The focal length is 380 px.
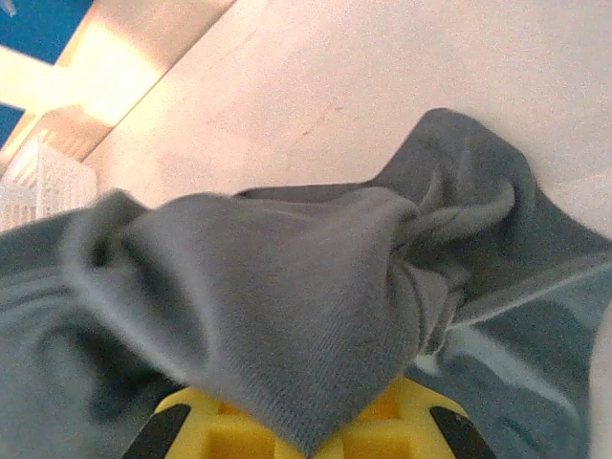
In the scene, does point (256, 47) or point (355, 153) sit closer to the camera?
point (355, 153)

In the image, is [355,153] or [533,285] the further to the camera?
[355,153]

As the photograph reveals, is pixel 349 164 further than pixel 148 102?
No

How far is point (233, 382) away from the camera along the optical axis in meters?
0.07

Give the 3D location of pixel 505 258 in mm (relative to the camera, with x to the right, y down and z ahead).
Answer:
(126, 18, 234)

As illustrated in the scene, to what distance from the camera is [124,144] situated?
63.6 centimetres

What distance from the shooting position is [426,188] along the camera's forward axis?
0.27m

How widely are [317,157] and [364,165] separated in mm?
54

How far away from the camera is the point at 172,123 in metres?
0.54

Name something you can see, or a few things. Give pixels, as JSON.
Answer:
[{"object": "t-shirt", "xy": [288, 316]}]

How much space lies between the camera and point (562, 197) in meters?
0.23

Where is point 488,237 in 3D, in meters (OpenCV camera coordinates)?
(0.119, 0.005, 0.241)

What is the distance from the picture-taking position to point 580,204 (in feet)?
0.73

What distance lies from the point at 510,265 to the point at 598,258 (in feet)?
0.14

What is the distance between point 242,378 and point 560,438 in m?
0.22

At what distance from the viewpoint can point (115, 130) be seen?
66.8cm

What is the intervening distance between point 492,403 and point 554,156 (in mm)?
157

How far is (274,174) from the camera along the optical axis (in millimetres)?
394
